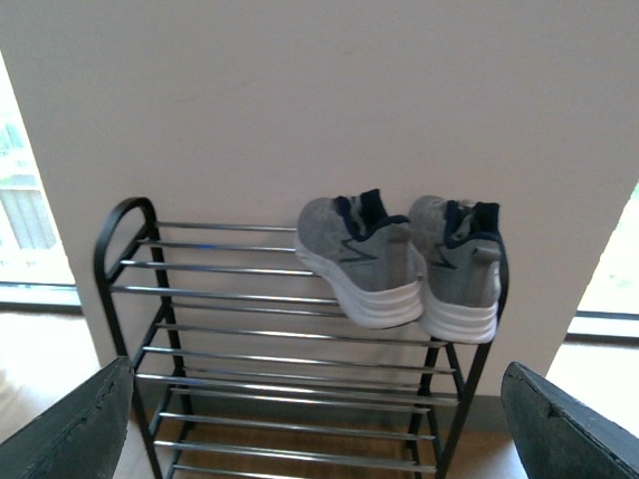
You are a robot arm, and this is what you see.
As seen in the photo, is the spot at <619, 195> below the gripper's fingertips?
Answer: no
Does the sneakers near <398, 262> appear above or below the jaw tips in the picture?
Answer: above
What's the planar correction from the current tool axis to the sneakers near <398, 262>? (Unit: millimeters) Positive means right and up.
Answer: (+100, -130)
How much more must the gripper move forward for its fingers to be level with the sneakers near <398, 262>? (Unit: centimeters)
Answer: 29.0
